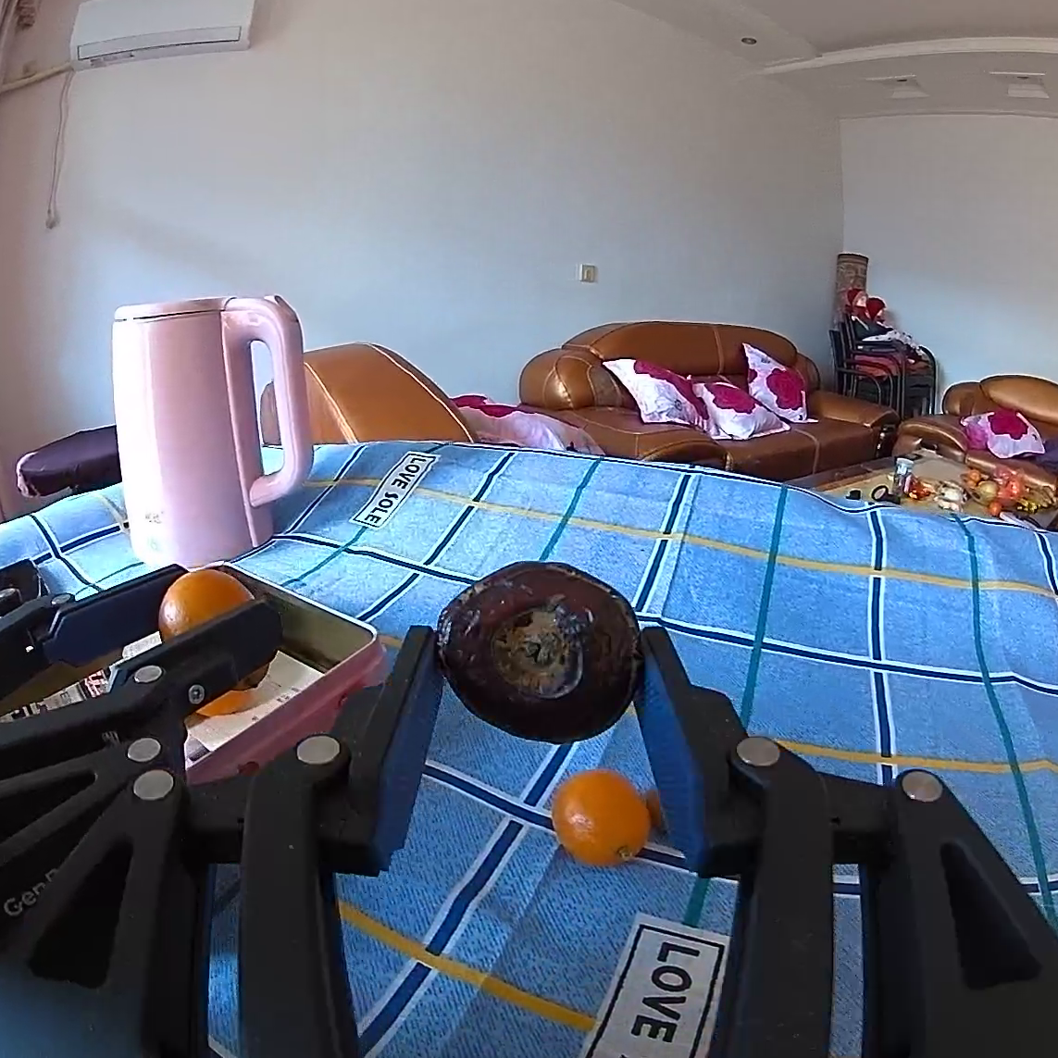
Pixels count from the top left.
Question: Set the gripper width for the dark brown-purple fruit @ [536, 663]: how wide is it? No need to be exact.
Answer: 4cm

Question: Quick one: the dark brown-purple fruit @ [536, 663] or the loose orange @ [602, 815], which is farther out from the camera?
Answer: the loose orange

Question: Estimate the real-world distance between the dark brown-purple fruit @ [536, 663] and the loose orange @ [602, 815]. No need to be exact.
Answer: 11cm

